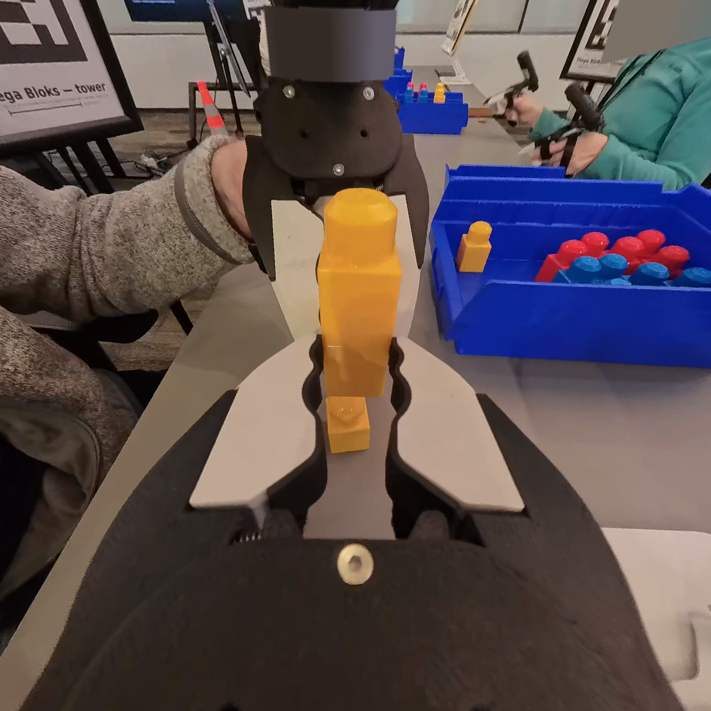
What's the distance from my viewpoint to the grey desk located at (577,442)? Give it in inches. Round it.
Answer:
approximately 10 in
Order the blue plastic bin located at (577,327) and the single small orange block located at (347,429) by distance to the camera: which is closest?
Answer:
the single small orange block
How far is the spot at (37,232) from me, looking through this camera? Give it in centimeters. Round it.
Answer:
approximately 28 cm
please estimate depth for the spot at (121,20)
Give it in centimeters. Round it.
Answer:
approximately 318 cm
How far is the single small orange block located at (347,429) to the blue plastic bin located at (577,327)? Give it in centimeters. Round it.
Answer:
approximately 22 cm
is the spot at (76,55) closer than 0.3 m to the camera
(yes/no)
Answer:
no
